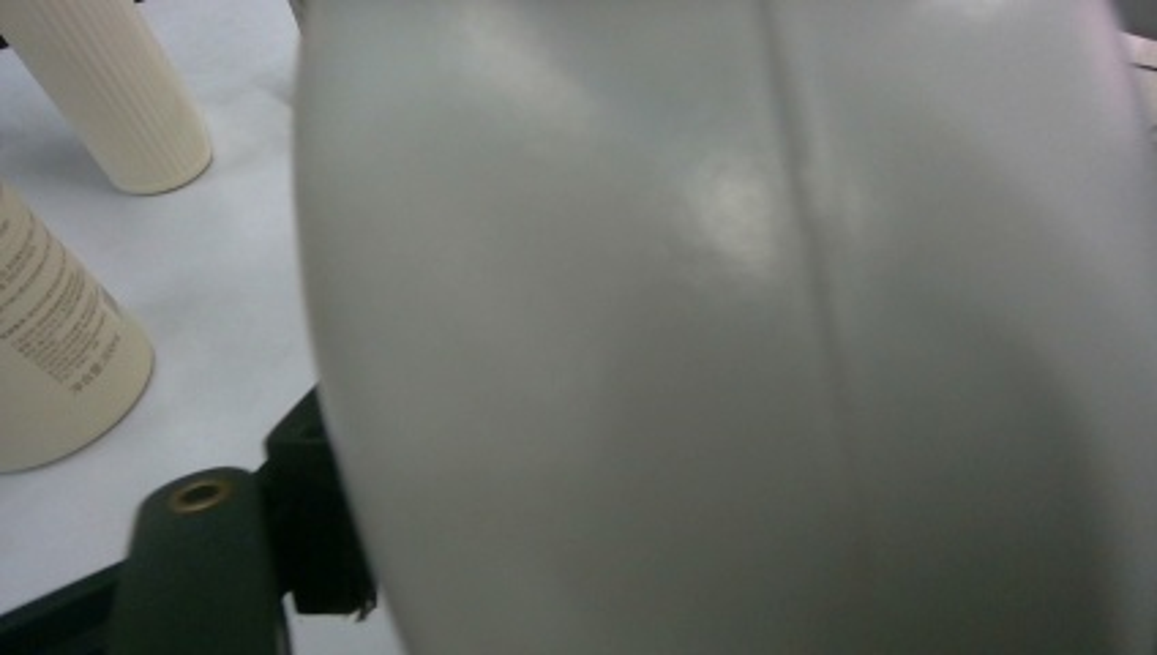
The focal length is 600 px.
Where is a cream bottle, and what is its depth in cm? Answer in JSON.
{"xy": [115, 88], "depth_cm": 29.1}
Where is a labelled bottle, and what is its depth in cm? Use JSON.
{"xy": [53, 369], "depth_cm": 21.2}
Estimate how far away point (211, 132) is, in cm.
37.1
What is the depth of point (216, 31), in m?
0.454
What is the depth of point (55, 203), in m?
0.331
